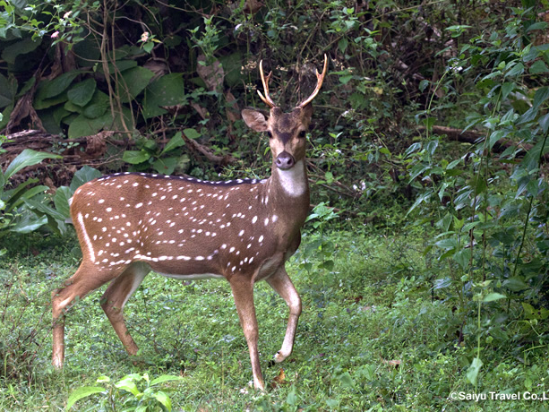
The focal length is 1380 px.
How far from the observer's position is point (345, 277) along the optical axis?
39.3ft

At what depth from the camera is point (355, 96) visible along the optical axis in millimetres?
15128

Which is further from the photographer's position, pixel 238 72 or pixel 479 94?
pixel 238 72

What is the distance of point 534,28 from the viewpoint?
24.1 feet

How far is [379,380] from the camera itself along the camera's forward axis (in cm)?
755

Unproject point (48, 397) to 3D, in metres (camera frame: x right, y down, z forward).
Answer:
(-1.22, 1.03, 7.46)

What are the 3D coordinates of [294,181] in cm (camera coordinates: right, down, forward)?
(13, -16, 890)

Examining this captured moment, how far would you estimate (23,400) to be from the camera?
24.4 feet

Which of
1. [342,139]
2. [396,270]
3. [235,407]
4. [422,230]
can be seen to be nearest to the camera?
[235,407]

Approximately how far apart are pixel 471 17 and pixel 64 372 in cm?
823

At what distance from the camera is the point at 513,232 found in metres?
8.14

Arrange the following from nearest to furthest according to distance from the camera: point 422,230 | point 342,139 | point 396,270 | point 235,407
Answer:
point 235,407 → point 396,270 → point 422,230 → point 342,139

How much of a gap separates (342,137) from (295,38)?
1448 mm

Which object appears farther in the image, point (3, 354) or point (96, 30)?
point (96, 30)

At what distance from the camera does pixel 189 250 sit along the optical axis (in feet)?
30.4

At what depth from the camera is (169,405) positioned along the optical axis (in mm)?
5709

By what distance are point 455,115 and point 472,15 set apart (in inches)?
59.8

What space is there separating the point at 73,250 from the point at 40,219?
49 cm

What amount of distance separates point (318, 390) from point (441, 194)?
1314mm

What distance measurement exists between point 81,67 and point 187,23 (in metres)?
1.56

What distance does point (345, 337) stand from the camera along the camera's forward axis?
949cm

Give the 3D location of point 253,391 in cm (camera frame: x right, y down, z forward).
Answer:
(-12, 105, 785)
